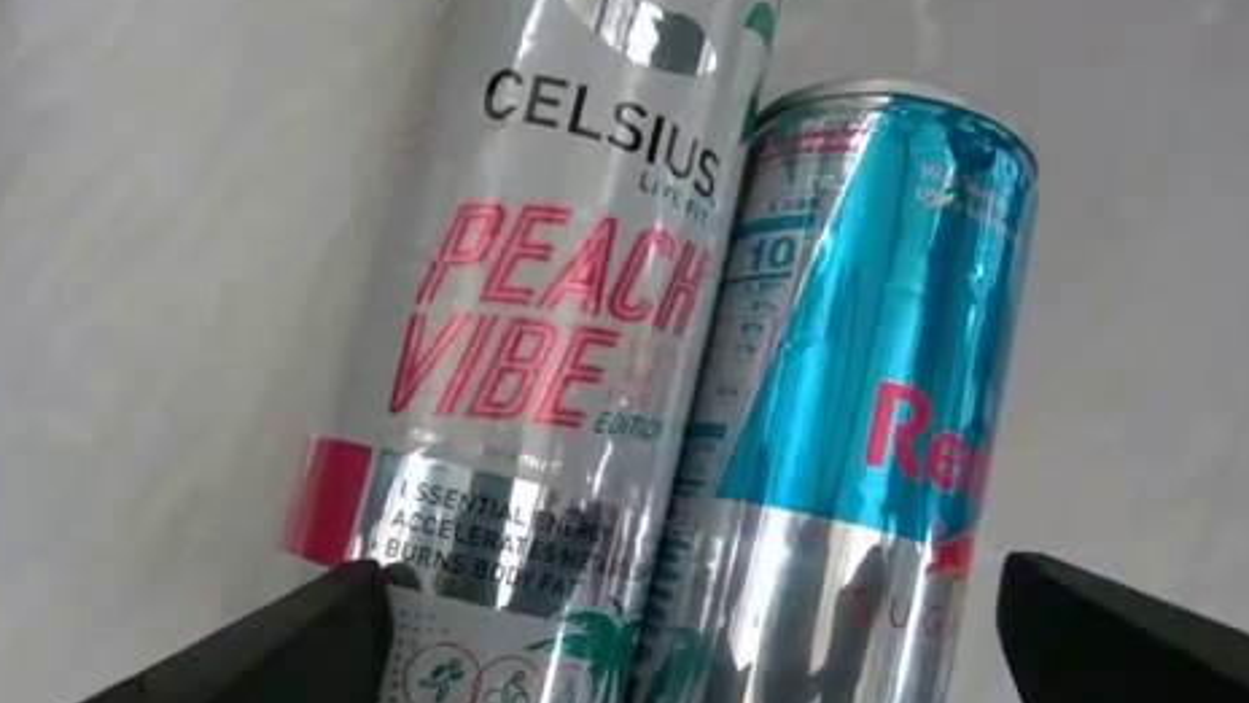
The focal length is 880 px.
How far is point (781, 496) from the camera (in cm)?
11.7
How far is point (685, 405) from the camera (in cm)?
12.3
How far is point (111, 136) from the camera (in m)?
0.162
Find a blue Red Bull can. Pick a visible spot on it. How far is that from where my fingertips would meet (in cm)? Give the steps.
Where the fingertips would meet: pixel (689, 617), depth ≈ 10.9 cm
Blue Red Bull can: pixel (827, 521), depth ≈ 11.6 cm
Ahead = object depth - fingertip depth = 11.6 - 10.9 = 0.7 cm
Right of the fingertips ≈ 1.9 cm
Down from the fingertips ≈ -1.2 cm
Straight-line distance = sqrt(ahead^2 + right^2 + down^2) = sqrt(0.7^2 + 1.9^2 + (-1.2)^2) = 2.4 cm
